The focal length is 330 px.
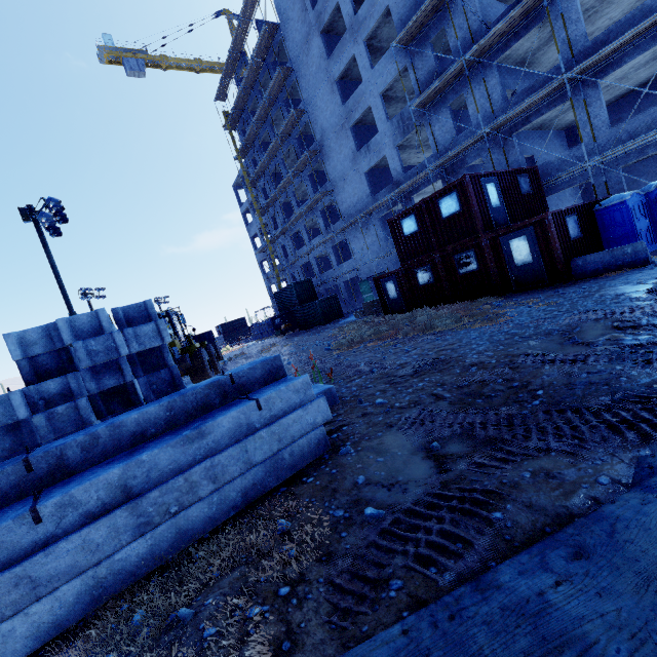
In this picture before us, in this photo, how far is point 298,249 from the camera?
43188 millimetres

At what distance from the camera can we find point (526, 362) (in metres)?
5.69

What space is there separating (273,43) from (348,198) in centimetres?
1795

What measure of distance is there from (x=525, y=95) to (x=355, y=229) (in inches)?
648

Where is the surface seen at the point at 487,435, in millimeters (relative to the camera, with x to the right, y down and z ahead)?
(1853, 1253, 3838)

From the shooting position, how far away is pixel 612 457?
288 centimetres

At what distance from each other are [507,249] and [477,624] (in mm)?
13627

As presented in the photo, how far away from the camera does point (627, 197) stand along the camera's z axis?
12.0 metres

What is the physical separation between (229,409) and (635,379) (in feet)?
16.8

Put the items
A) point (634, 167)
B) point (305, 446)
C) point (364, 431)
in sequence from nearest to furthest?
point (305, 446)
point (364, 431)
point (634, 167)

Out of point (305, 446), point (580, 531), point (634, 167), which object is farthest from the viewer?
point (634, 167)

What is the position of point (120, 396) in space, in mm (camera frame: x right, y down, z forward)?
(-3097, 1017, 4895)

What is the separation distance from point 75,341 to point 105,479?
2.26 m

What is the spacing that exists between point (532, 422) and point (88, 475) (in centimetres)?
492

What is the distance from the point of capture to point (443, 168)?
22562 mm

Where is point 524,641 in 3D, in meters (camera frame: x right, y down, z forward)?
(1.03, 1.65, 1.74)

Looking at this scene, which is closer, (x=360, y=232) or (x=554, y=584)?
(x=554, y=584)

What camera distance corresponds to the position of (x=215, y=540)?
343 cm

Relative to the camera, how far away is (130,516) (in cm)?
337

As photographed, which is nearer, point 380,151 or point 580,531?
point 580,531

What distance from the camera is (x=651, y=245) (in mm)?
12383

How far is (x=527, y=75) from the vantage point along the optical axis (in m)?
21.1
